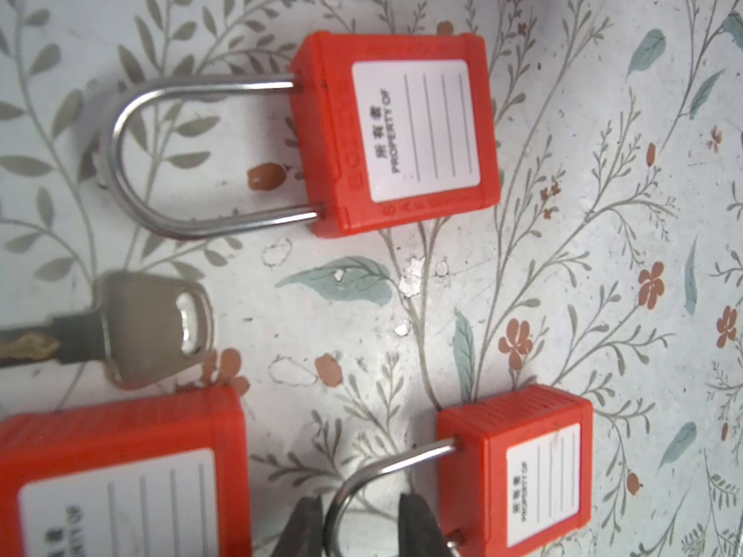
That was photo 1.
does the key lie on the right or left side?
left
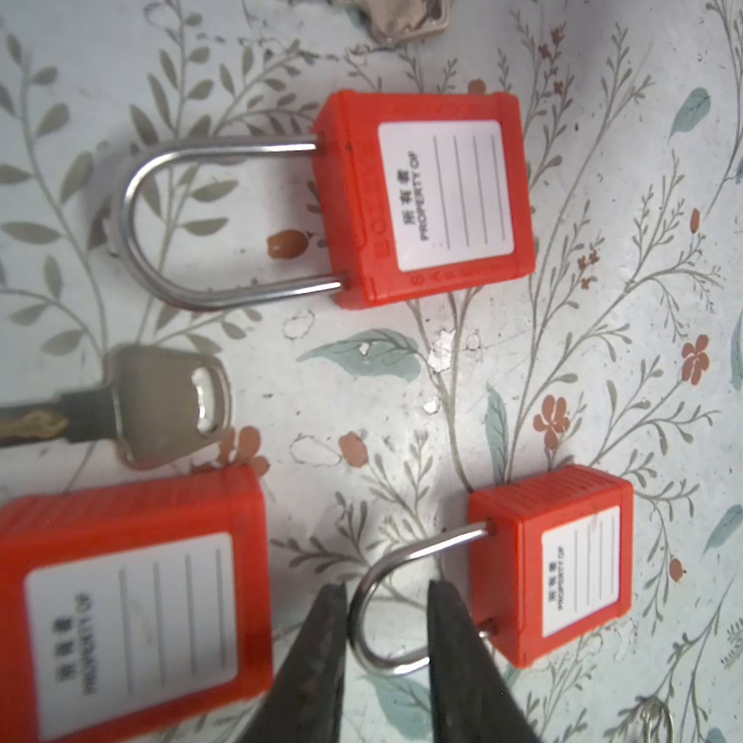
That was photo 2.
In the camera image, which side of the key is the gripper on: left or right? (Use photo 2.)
right
